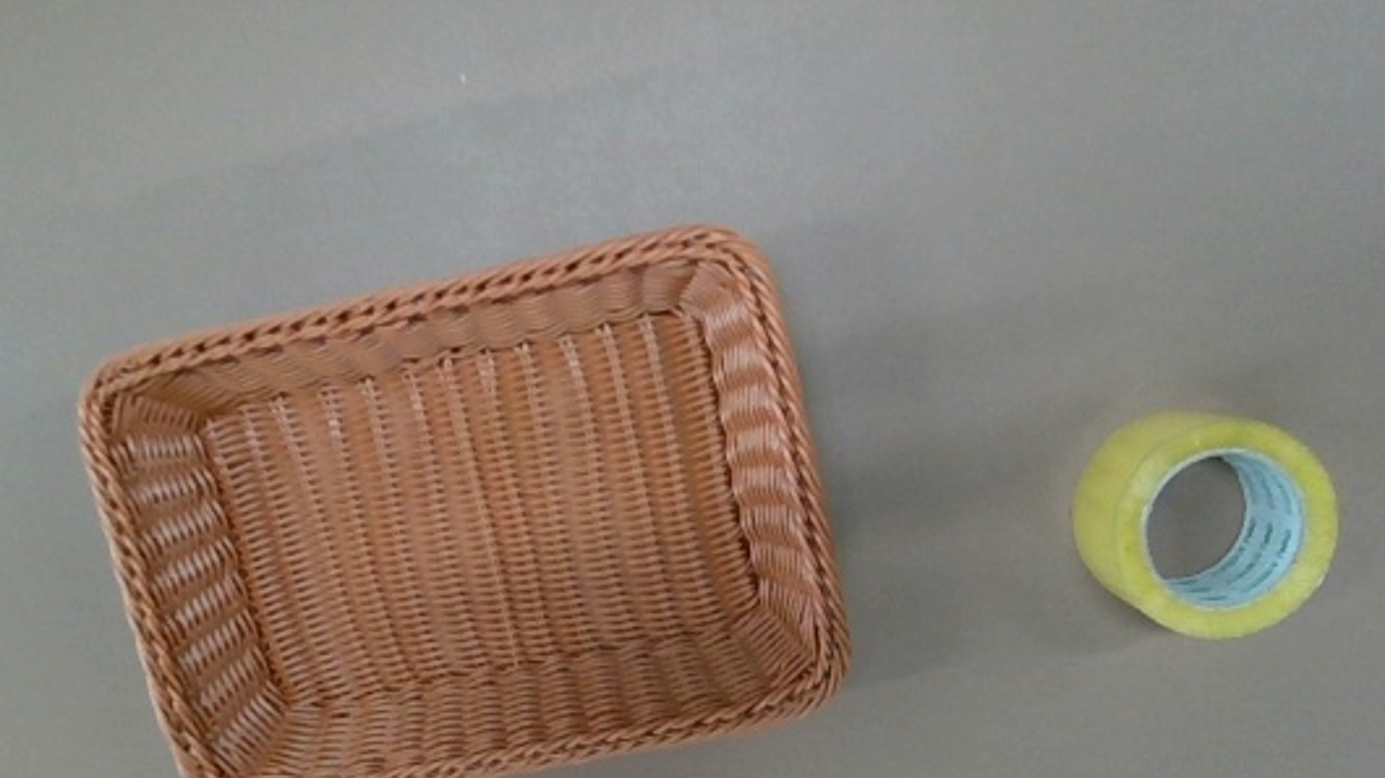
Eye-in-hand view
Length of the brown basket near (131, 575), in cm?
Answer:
34.1 cm
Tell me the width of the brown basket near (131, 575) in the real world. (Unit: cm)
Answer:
24.0 cm
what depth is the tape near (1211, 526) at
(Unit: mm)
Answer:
539 mm
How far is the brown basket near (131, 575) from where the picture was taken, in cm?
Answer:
49.4 cm
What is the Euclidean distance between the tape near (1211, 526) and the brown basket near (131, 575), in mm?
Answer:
559 mm
